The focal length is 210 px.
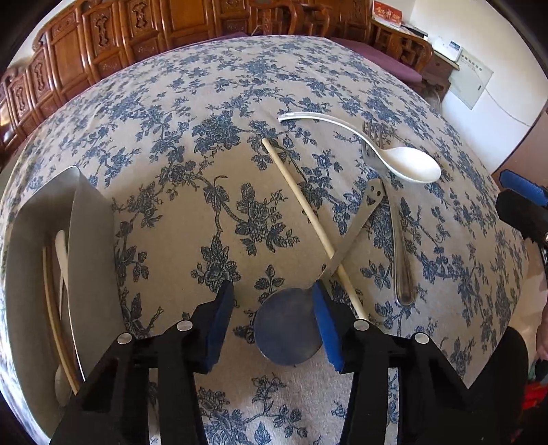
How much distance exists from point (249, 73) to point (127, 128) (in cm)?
19.9

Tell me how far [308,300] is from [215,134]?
0.561ft

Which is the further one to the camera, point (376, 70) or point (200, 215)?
point (376, 70)

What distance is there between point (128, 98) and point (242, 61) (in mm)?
211

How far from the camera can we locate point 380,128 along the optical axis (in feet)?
0.692

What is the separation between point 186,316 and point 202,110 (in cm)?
21.9

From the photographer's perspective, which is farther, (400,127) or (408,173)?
(400,127)

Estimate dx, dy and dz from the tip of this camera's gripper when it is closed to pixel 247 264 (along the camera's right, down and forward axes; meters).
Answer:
(-0.017, -0.014, 0.005)

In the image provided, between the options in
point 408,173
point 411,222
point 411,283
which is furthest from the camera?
point 408,173

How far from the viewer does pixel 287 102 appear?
0.719ft

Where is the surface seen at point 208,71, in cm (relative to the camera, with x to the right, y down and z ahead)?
(-11.0, -27.2, 26.5)

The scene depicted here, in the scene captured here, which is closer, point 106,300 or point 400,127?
point 106,300

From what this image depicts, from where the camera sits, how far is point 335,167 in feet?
0.576

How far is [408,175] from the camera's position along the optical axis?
0.573 feet

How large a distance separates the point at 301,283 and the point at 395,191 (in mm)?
125

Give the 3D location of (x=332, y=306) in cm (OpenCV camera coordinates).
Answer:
(2.8, 3.4, 9.2)

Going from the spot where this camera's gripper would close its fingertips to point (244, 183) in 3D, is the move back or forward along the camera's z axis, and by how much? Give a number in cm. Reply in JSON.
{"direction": "forward", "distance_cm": 3.2}

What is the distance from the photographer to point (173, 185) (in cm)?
16.0

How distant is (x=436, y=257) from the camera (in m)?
0.144

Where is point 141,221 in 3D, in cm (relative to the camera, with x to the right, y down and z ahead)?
(-10.6, -0.9, 14.5)

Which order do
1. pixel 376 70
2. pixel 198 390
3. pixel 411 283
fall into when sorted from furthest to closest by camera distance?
pixel 376 70 > pixel 411 283 > pixel 198 390

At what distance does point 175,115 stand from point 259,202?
166 mm

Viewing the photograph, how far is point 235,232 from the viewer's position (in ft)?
0.475

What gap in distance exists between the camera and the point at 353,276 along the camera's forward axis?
0.444 feet

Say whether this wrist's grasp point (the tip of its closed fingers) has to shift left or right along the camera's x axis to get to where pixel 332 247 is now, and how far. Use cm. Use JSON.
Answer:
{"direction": "right", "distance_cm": 4.1}

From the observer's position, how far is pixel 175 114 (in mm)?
205

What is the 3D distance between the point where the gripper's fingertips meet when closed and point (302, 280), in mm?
20
